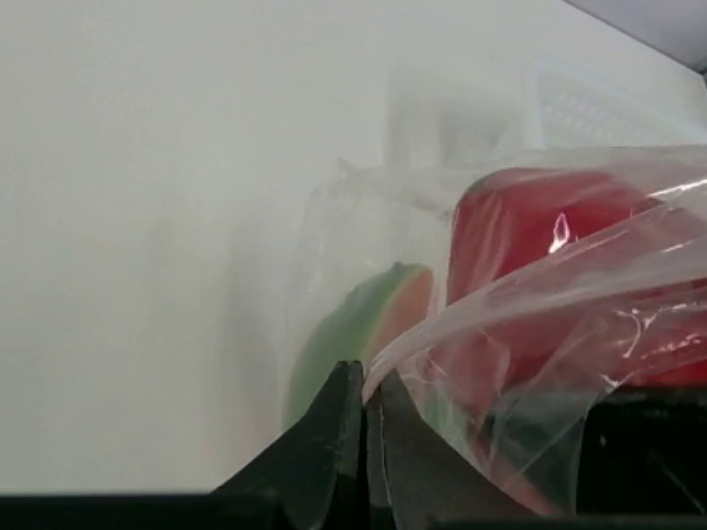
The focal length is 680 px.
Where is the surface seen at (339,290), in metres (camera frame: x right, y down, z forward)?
(-0.008, 0.016, 0.423)

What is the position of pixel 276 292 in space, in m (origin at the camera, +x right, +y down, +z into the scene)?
(-0.045, 0.016, 0.402)

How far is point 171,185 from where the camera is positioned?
0.396 m

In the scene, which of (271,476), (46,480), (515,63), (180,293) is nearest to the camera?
(271,476)

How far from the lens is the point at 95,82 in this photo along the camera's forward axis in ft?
1.306

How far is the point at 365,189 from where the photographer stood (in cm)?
47.1

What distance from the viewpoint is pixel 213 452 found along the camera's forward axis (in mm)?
343

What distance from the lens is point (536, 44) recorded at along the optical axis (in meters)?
0.671

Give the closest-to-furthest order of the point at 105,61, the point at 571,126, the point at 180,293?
the point at 180,293, the point at 105,61, the point at 571,126

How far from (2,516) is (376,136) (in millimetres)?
478

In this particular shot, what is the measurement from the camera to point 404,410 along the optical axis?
0.112 m

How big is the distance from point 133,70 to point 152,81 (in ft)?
0.040

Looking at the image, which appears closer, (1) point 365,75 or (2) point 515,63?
(1) point 365,75

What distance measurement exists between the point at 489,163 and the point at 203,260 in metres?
0.267

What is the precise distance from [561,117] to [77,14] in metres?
0.331

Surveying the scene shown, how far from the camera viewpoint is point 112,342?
340 mm

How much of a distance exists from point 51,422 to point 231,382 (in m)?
0.091

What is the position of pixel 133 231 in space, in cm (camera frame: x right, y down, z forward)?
(-11.9, -1.8, 37.2)

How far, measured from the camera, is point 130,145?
1.287ft

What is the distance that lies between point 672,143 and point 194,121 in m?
0.373

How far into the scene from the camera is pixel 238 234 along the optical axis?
404 mm

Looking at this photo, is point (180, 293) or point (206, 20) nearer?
point (180, 293)

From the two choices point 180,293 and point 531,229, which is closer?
point 531,229
